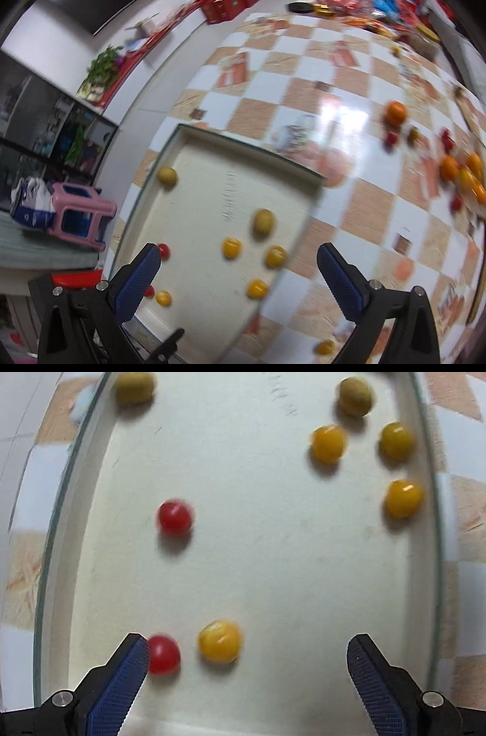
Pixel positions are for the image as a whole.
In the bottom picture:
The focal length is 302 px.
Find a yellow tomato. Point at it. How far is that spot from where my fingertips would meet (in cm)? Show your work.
Where the fingertips would meet: at (247, 635), depth ≈ 13.1 cm
Yellow tomato: at (219, 641), depth ≈ 14.2 cm
Ahead = object depth − fingertip depth = 14.2 − 13.1 = 1.1 cm
Right of the fingertips ≈ -1.3 cm
Down from the fingertips ≈ 0.7 cm
Total distance = √(ahead² + right² + down²) = √(1.1² + (-1.3)² + 0.7²) = 1.8 cm
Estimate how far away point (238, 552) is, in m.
0.17
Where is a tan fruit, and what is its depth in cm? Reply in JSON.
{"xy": [356, 395], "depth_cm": 16.3}
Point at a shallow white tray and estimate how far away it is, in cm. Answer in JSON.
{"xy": [277, 548], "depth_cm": 16.7}
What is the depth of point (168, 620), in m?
0.16
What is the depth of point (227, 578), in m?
0.16
